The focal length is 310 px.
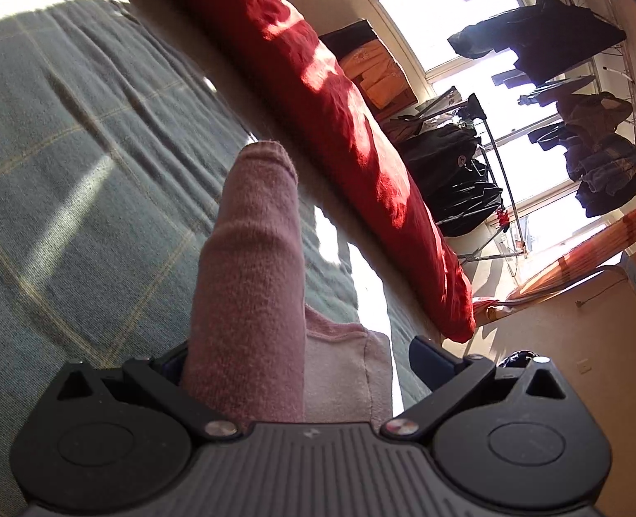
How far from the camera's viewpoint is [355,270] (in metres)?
0.632

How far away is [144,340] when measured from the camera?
0.199 meters

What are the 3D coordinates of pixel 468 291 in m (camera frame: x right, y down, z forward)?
(0.645, 0.138, 1.208)

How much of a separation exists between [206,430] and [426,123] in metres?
2.116

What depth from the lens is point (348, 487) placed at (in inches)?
1.72

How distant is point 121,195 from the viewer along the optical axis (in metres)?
0.226

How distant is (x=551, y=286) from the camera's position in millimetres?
1787

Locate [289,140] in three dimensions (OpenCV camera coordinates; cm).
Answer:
(-6.0, -24.7, 60.9)

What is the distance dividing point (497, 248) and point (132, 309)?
287.7 centimetres

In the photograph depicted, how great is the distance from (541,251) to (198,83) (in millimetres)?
2745

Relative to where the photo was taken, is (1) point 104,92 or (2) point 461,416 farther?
(1) point 104,92

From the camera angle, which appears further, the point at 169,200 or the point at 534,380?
the point at 169,200

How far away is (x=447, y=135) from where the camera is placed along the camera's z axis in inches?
63.60

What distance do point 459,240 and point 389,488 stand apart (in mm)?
3132

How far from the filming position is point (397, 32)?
1762 millimetres

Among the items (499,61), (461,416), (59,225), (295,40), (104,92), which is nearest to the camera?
(461,416)

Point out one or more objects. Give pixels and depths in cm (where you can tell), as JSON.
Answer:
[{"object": "long red pillow", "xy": [348, 130], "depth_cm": 65.7}, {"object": "grey-green checked bedspread", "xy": [87, 172], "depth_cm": 19.8}, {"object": "folded pink garment", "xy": [253, 275]}]

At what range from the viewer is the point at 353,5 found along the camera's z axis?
5.343 feet
